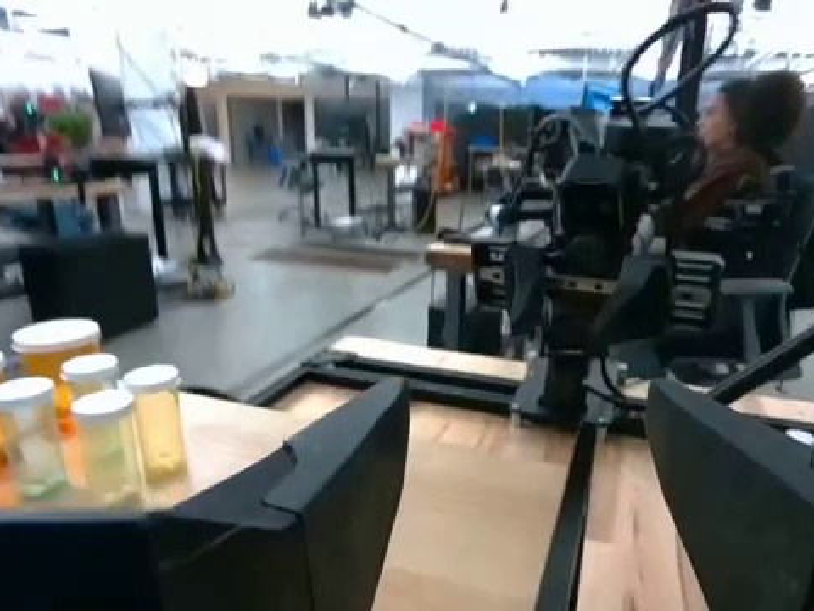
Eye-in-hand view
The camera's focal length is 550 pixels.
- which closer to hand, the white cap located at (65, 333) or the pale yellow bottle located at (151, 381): The pale yellow bottle
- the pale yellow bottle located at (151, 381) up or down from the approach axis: Down
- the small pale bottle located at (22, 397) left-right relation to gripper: Left
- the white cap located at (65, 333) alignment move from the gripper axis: 11.1 inches left; 3.0 inches down
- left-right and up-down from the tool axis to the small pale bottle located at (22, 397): 9.7 inches left; 3.2 inches down
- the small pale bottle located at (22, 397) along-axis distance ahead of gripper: 5.8 inches
